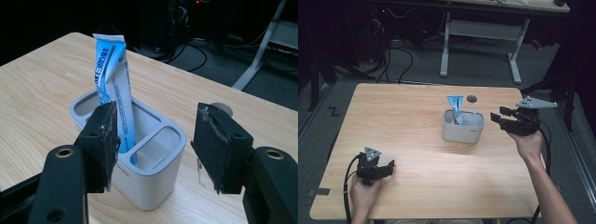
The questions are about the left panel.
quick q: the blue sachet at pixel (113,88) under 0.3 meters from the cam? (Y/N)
Y.

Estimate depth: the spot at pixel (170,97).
44.0 centimeters.

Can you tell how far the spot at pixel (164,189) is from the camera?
25.4 centimeters.

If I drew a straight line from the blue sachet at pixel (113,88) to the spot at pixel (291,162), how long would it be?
18.9 centimeters.

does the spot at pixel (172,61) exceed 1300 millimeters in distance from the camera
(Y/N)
Y.

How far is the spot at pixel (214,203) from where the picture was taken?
28.5 centimeters.

